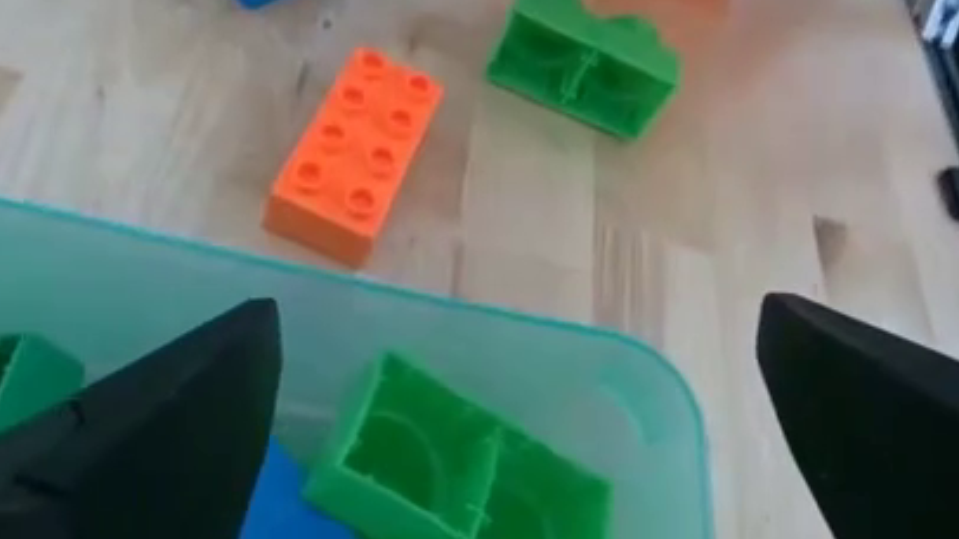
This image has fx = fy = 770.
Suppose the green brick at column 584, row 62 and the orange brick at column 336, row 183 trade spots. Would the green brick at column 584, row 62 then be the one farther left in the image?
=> Yes.
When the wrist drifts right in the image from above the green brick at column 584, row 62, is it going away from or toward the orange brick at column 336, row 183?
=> Away from.
